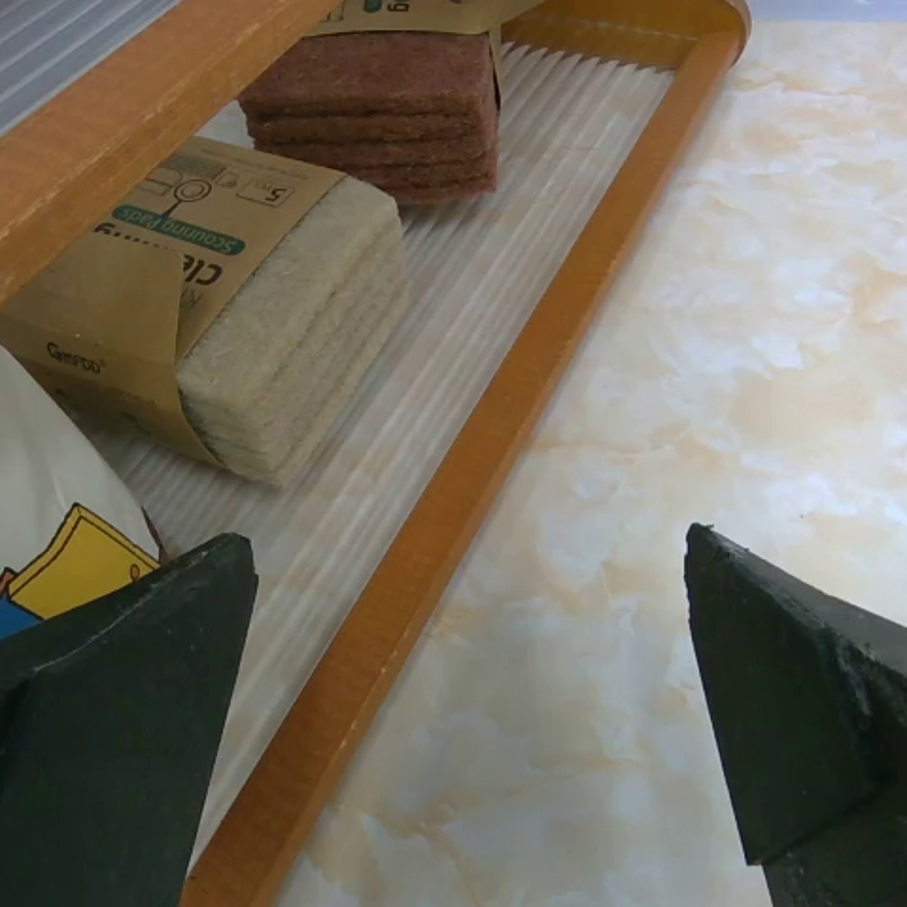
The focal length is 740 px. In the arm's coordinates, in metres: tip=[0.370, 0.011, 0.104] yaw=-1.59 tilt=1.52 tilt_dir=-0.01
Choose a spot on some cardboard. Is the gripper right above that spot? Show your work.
Cardboard: pixel (102, 329)
Going straight down, the gripper lands at: (489, 698)
Error right in the image ≈ -0.106 m
Error up in the image ≈ 0.081 m
Image right, in the arm's axes = (cos(yaw), sin(yaw)) = (cos(-1.59), sin(-1.59)) = (-0.019, -1.000)
Image up, in the arm's axes = (-sin(yaw), cos(yaw)) = (1.000, -0.019)
Move = error right × image right + error up × image up = -0.106 × (-0.019, -1.000) + 0.081 × (1.000, -0.019) = (0.083, 0.104) m
New position = tip + move = (0.370, 0.011) + (0.083, 0.104) = (0.453, 0.115) m
Distance to move = √(0.083² + 0.104²) = 0.133 m
Lined up (within 0.02 m)? 0.133 ≥ 0.02, so no
